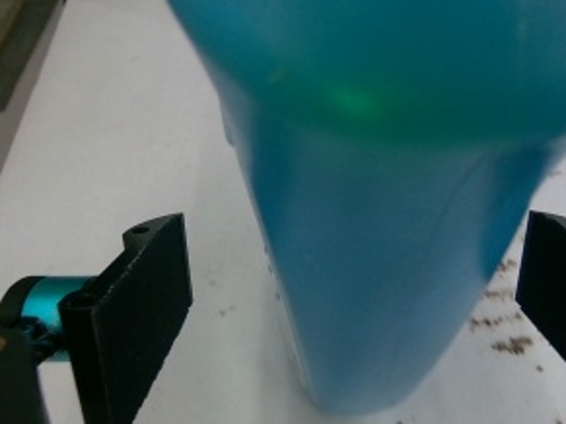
Input: Looking at this photo, what's the depth of the spot at (212, 333), in centimetres?
Output: 17.8 centimetres
Input: At what distance from the camera does the spot at (191, 255) appear, in centimetres?
Output: 19.9 centimetres
Input: how far the spot at (76, 55) from the spot at (109, 380)
I need it in centimetres.
Output: 27.4 centimetres
